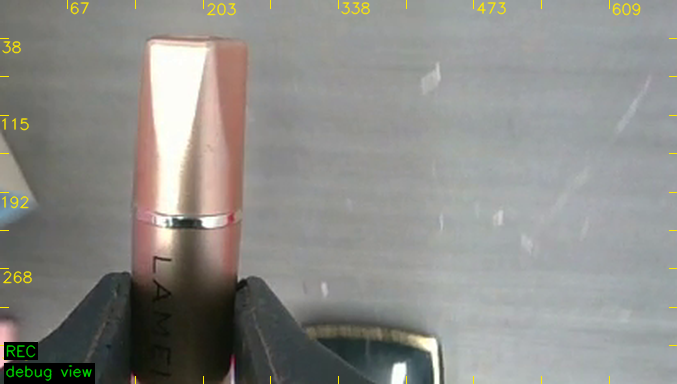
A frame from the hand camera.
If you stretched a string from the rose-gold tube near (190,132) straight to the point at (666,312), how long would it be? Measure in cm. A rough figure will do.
29 cm.
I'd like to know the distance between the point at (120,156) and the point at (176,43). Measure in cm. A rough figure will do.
23 cm.
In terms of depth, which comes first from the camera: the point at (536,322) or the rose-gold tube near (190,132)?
The rose-gold tube near (190,132).
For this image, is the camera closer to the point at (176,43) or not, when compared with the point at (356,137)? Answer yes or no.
Yes.
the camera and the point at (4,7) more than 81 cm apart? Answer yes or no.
No.
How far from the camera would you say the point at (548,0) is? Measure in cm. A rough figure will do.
36 cm.
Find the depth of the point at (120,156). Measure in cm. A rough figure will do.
34 cm.
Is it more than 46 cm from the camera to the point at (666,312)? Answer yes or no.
No.
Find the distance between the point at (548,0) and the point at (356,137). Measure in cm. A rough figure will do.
11 cm.
